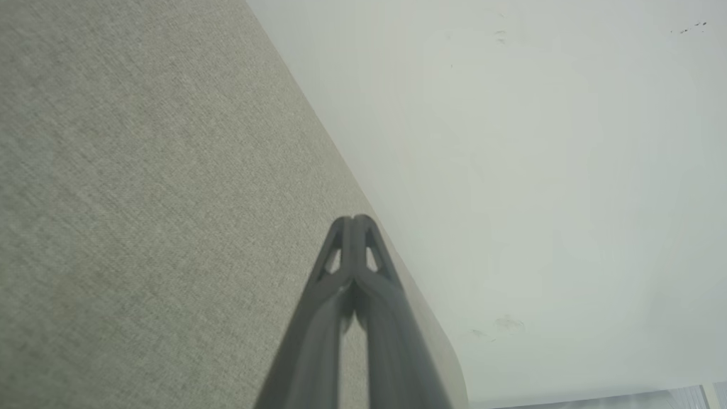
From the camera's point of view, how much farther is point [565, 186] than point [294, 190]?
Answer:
354 millimetres
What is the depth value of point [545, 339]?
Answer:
954 millimetres
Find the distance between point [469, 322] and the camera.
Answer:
930 millimetres
